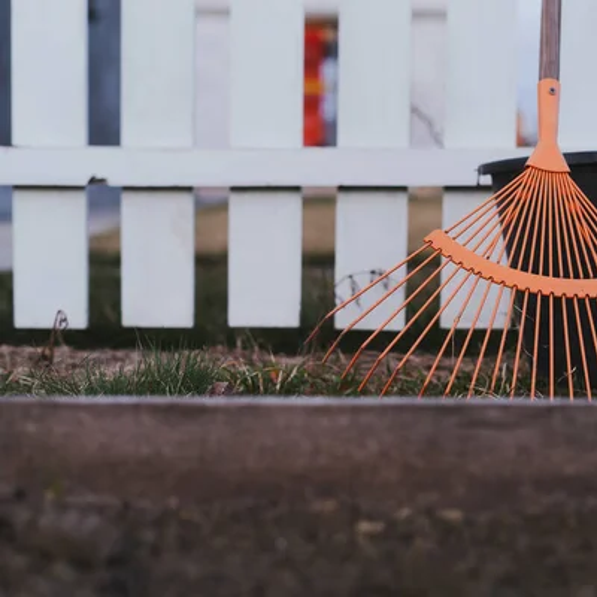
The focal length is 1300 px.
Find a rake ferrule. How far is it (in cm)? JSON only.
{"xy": [548, 129], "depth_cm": 128.4}
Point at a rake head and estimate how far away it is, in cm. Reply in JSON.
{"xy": [536, 306], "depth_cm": 134.6}
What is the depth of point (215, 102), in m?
1.745
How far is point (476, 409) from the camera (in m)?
0.874
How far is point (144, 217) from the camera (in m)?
1.641
